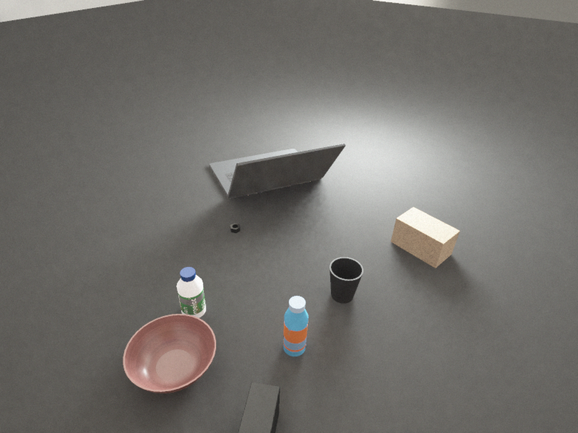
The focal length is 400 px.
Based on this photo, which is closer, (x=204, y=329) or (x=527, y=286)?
(x=204, y=329)

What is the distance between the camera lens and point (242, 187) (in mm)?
1183

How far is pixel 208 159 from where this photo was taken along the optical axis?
1.42 m

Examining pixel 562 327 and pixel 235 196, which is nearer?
pixel 562 327

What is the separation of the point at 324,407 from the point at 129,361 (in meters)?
0.36

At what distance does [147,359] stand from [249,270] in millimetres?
311

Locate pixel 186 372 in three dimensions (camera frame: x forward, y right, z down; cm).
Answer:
(74.7, -19.3, 29.1)

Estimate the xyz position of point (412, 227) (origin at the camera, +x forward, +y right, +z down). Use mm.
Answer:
(1007, 313, 28)

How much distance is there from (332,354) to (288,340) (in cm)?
9.9

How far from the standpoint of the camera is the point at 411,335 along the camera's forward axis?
0.84 metres

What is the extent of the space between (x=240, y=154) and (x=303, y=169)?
13.44 inches

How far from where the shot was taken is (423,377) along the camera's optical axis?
759 millimetres

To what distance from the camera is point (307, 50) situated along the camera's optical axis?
2.70 metres

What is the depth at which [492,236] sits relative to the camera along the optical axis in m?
1.12

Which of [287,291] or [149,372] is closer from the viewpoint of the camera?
[149,372]

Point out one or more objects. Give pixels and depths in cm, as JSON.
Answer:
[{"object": "cup", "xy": [345, 271], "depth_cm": 91.6}, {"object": "bottle", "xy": [295, 327], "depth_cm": 73.3}, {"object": "laptop", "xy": [274, 169], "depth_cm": 114.1}, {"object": "box", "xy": [424, 237], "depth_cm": 99.1}]

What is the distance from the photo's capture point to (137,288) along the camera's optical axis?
918 millimetres

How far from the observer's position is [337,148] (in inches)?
45.35
